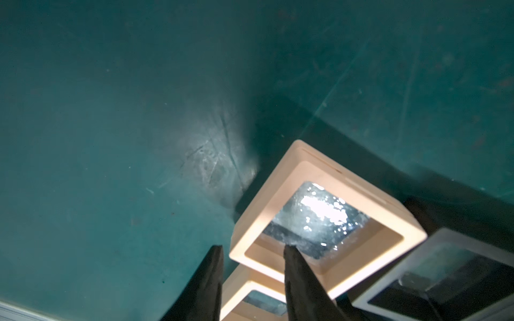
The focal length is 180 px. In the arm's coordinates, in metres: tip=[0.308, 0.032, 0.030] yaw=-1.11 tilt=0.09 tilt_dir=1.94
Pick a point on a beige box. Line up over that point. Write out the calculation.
Beige box: pixel (313, 198)
Going straight down, the gripper lands at: (255, 250)
Gap right in the image ≈ 0.030 m
Gap up in the image ≈ 0.025 m
Image right, in the arm's axes = (cos(yaw), sin(yaw)) = (cos(-1.11), sin(-1.11)) = (0.445, -0.896)
Image up, in the arm's axes = (-sin(yaw), cos(yaw)) = (0.896, 0.445)
Move = gap right · image right + gap up · image up = 0.030 · (0.445, -0.896) + 0.025 · (0.896, 0.445) = (0.036, -0.016) m
Target = tip + move = (0.308, 0.032) + (0.036, -0.016) = (0.344, 0.016) m
Distance to move = √(0.036² + (-0.016)²) = 0.039 m
Lined up already (within 0.02 m)? 0.039 ≥ 0.02, so no
